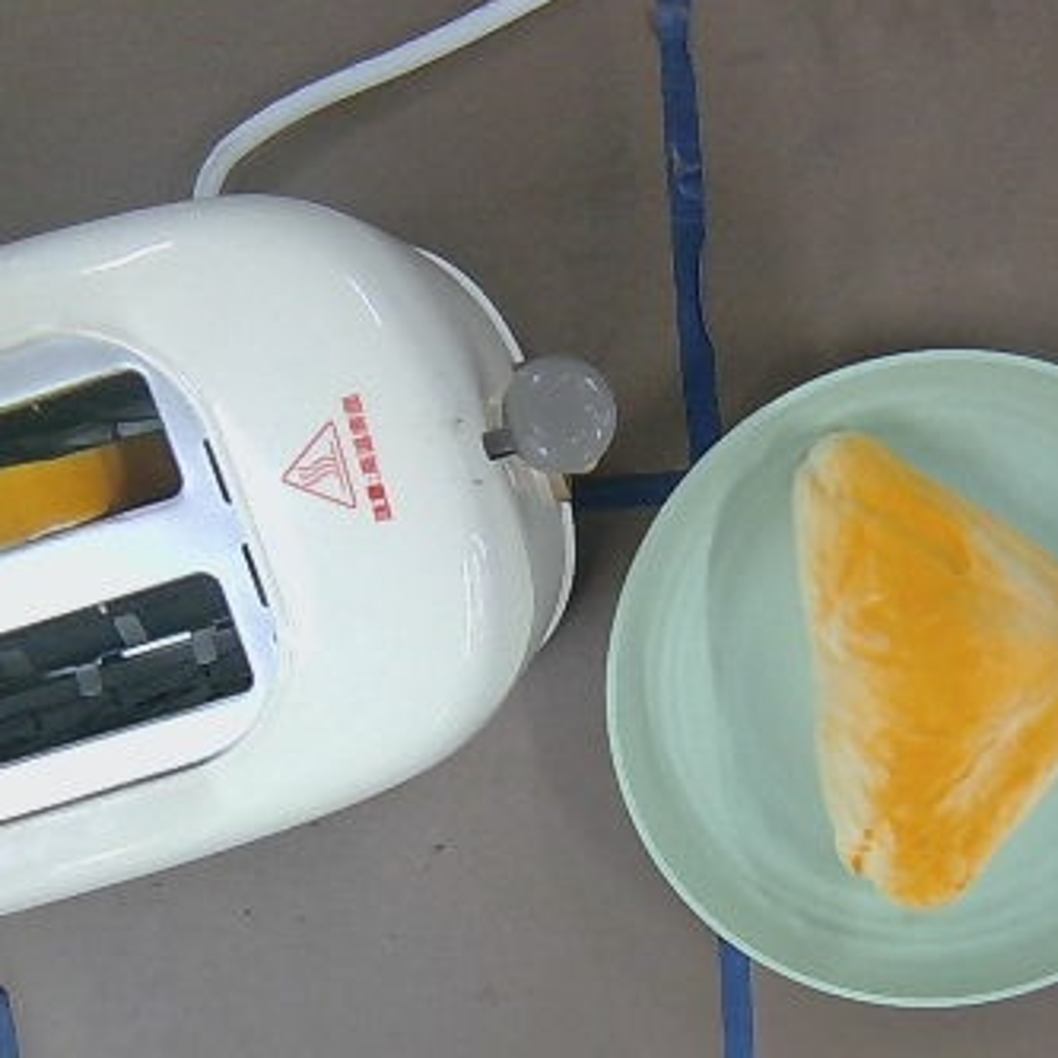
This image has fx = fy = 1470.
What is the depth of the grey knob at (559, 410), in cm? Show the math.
Physical span ≈ 2.5 cm
Edges: (534, 468), (582, 361)
Span in the image = √((582 - 534)² + (468 - 361)²) = 117 px
Distance from the camera = focal length · physical span / span in the image = 1470 · 2.5 / 117 = 31.4 cm
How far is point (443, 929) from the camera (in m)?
0.48
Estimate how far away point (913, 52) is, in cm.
42.2
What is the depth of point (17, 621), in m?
0.30
